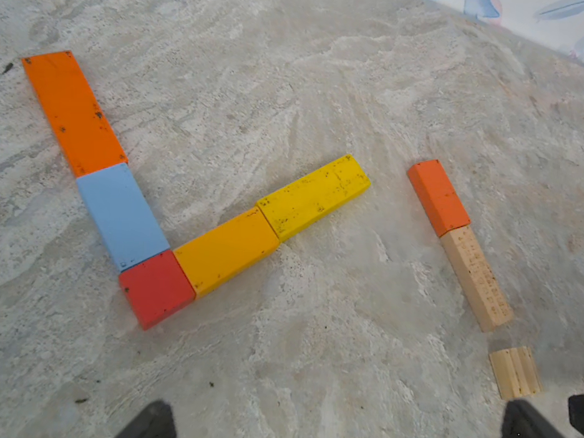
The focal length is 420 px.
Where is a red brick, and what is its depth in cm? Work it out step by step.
Pixel: (156, 286)
Endpoints: (144, 261), (170, 314)
Span in pixels = sqrt((170 - 144)^2 + (314 - 261)^2) = 59 px
Physical span ≈ 3.1 cm
Depth = focal length * physical span / span in pixels = 420 * 3.1 / 59 = 22.1 cm
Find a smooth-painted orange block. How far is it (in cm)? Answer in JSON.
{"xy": [77, 119], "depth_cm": 25.9}
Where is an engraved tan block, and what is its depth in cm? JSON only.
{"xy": [493, 311], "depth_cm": 31.6}
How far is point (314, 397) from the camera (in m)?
0.25
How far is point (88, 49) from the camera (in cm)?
30.2
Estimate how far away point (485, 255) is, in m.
0.36
